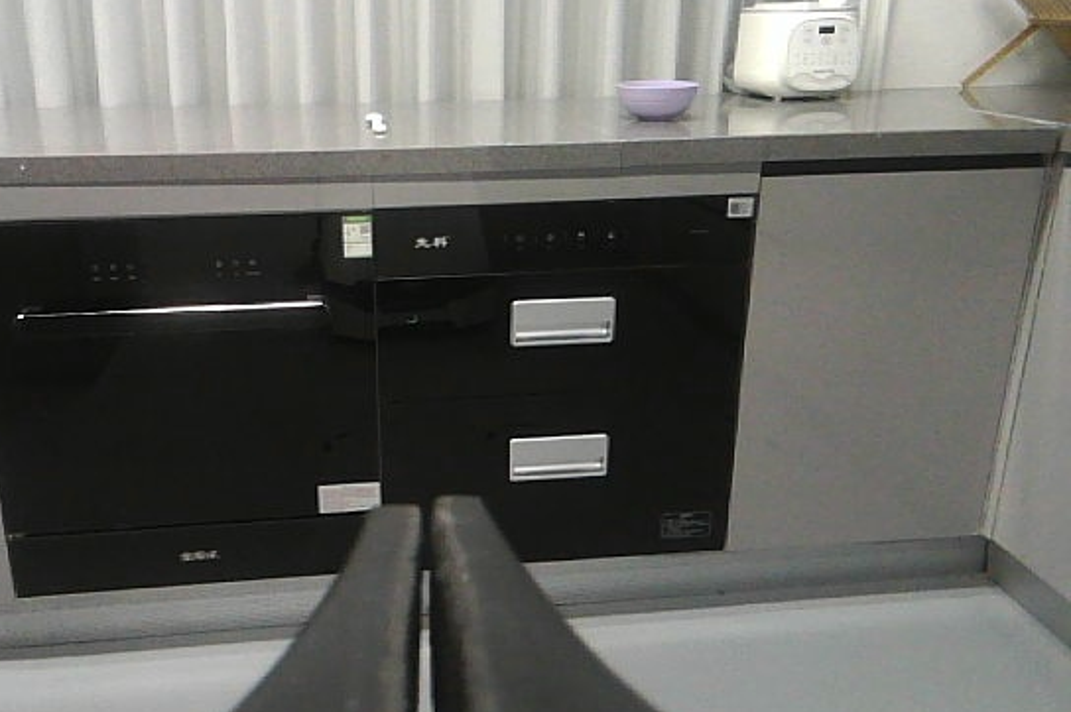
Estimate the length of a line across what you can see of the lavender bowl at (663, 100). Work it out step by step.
Actual span: about 11.1 cm
Endpoints: (621, 100), (692, 100)
Apparent span = 692 - 621 = 71 px
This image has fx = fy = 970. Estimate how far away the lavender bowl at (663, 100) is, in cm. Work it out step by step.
Distance from the camera = focal length * actual span / apparent span = 970 * 11.1 / 71 = 151.6 cm
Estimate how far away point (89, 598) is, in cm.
157.1
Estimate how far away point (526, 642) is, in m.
0.09
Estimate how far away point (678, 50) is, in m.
2.02
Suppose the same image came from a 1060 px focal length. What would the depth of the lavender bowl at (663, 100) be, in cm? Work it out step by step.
Distance from the camera = focal length * actual span / apparent span = 1060 * 11.1 / 71 = 165.7 cm
